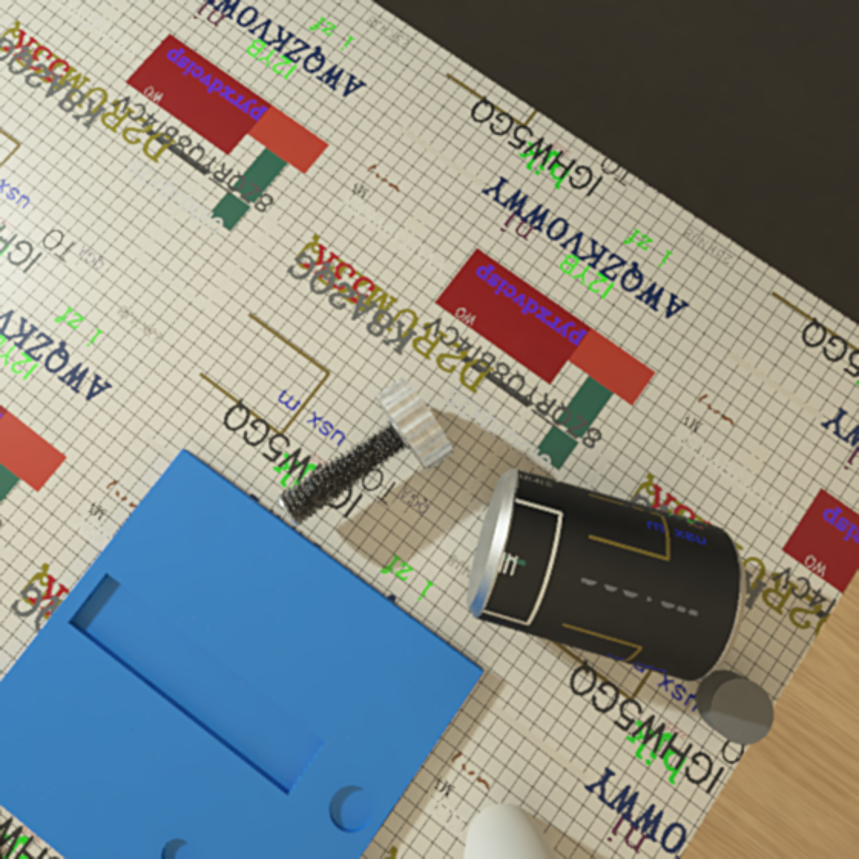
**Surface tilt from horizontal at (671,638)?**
29°

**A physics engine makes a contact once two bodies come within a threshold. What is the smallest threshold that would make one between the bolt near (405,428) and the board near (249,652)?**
0.011 metres

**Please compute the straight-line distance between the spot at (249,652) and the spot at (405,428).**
0.144 metres

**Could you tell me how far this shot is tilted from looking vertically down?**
8°

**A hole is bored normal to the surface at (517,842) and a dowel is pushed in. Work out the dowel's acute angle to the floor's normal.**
87°

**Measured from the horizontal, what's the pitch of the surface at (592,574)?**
2°

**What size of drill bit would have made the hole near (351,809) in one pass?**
0.022 metres

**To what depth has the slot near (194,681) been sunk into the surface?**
0.005 metres

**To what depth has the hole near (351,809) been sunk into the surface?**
0.004 metres

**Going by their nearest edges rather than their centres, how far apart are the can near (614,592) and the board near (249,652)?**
0.028 metres

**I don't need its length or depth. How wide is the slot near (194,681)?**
0.031 metres

